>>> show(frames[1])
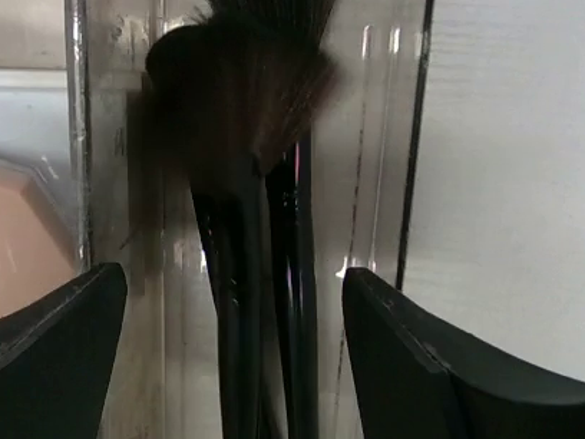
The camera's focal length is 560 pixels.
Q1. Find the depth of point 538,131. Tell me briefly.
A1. Around 6.9 inches.

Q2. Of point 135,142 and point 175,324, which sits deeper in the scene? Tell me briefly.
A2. Point 175,324.

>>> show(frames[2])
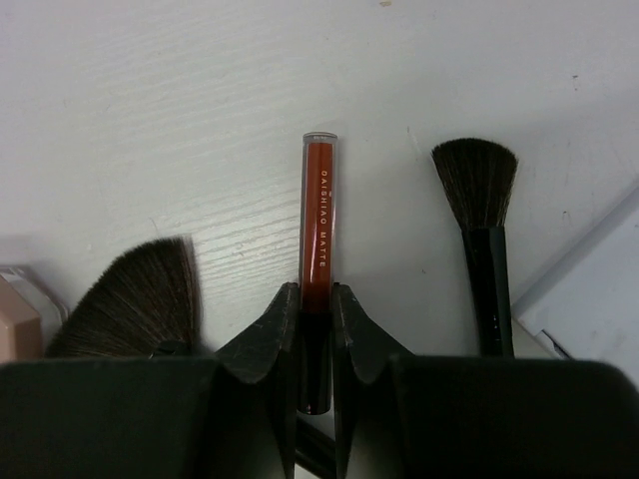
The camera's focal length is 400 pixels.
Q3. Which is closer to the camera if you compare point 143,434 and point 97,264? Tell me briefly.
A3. Looks like point 143,434.

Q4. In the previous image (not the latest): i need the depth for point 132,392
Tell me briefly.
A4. It's roughly 7.6 inches from the lens.

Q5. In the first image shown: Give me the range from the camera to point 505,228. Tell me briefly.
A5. That's 7.3 inches.

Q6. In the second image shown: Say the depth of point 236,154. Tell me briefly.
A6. Somewhere near 6.1 inches.

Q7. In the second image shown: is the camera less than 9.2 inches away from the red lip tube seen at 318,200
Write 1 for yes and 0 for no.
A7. 1

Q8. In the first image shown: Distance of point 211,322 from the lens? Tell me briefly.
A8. Around 8.1 inches.

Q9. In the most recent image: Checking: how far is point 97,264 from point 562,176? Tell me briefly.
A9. The distance is about 7.3 inches.

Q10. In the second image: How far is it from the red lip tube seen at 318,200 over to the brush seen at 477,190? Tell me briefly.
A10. They're about 2.2 inches apart.

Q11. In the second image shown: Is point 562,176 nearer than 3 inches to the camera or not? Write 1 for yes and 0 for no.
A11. 0

